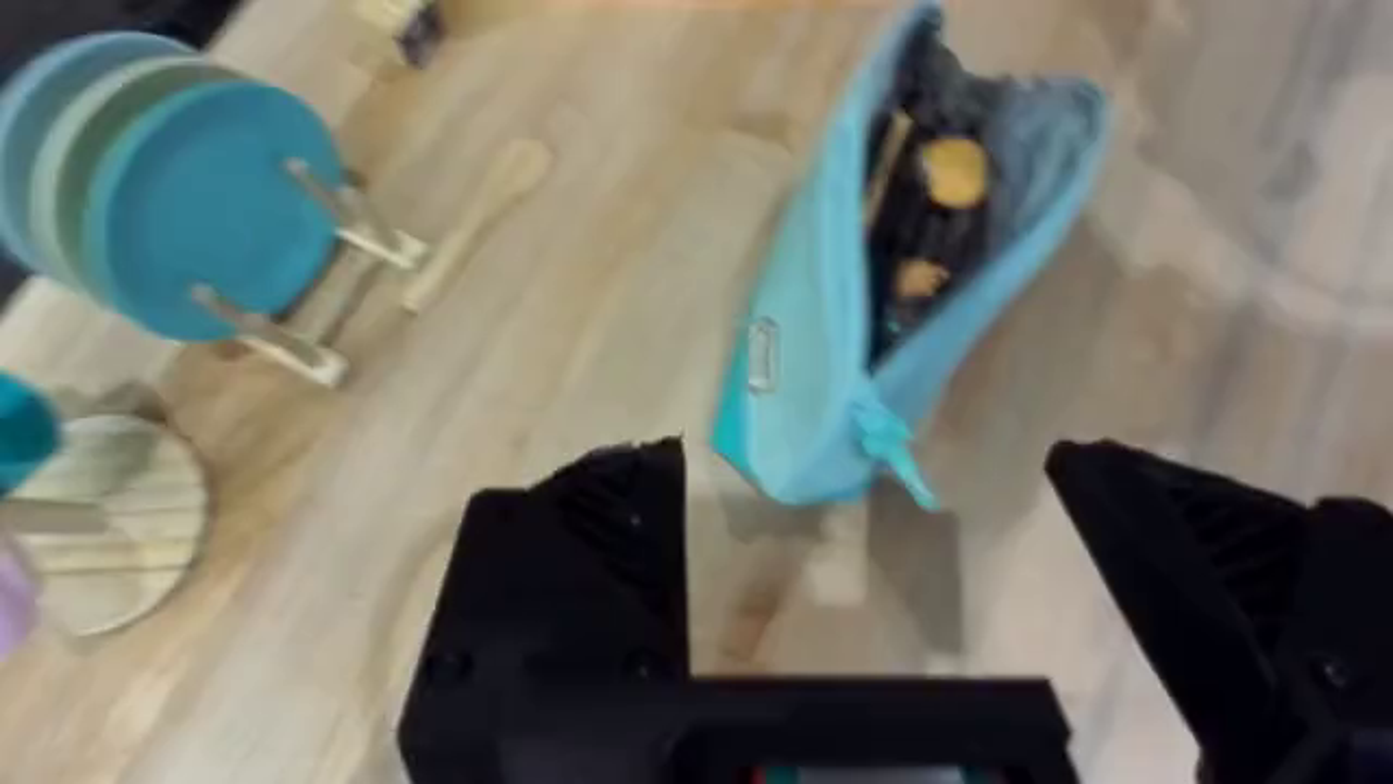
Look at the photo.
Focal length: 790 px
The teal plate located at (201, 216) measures 0.108 meters across.
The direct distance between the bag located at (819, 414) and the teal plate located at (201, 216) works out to 0.264 meters.
